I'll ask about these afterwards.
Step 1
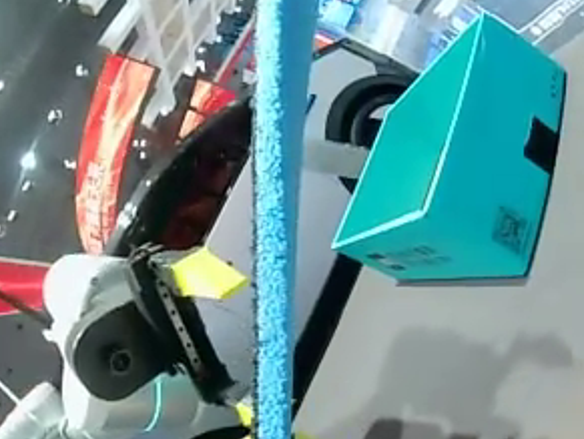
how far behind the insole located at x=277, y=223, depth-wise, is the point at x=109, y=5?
About 5.92 m.
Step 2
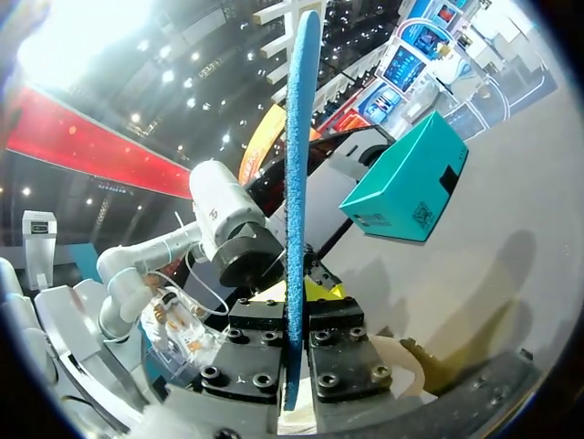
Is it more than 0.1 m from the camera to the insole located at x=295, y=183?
No.
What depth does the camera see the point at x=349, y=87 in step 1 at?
About 2.91 m.
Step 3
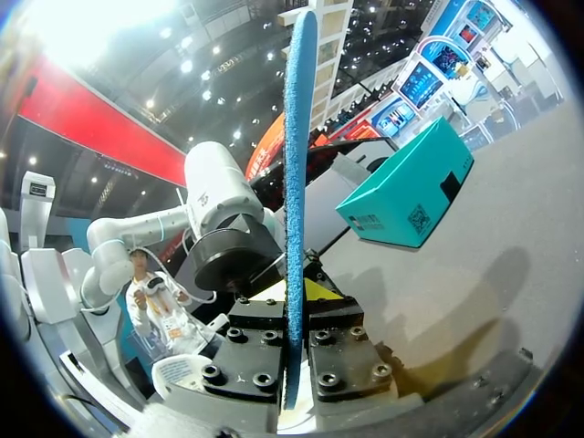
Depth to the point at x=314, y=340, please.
About 0.06 m.
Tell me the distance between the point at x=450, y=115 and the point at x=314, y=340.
About 6.73 m.
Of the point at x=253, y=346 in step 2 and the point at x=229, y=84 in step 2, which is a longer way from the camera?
The point at x=229, y=84 in step 2.
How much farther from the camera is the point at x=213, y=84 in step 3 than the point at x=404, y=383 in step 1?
3.94 m.
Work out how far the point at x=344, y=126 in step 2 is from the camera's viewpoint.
About 6.65 m.
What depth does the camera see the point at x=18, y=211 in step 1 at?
About 6.01 m.
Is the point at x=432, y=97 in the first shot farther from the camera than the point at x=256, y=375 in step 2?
Yes.
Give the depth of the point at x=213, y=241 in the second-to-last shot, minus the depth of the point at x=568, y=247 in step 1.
-0.06 m.
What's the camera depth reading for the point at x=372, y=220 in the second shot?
About 0.49 m.
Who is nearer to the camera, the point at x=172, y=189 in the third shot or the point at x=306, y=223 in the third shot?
The point at x=306, y=223 in the third shot.
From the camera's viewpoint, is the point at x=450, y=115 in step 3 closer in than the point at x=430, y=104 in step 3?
Yes.
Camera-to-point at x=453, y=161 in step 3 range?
About 0.31 m.
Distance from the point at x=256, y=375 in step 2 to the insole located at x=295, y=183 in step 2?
About 0.07 m.
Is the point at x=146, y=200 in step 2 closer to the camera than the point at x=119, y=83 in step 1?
Yes.
